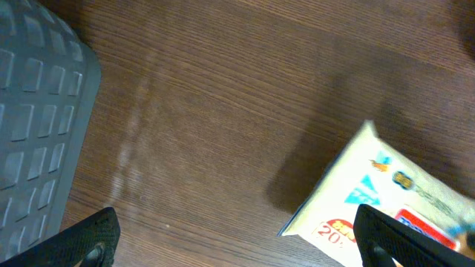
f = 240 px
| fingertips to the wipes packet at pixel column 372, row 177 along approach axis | 0.11 m |
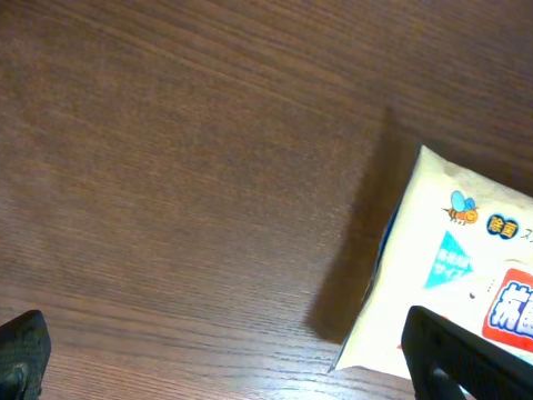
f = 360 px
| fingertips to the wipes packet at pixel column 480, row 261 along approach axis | 0.09 m |
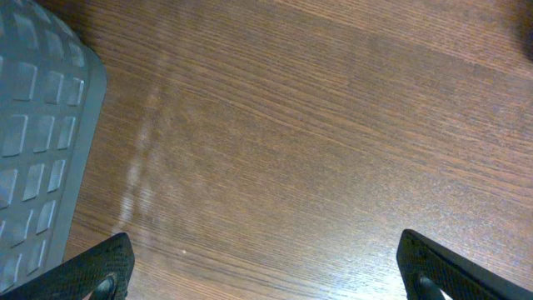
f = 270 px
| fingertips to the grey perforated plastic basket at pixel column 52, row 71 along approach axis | 0.12 m |
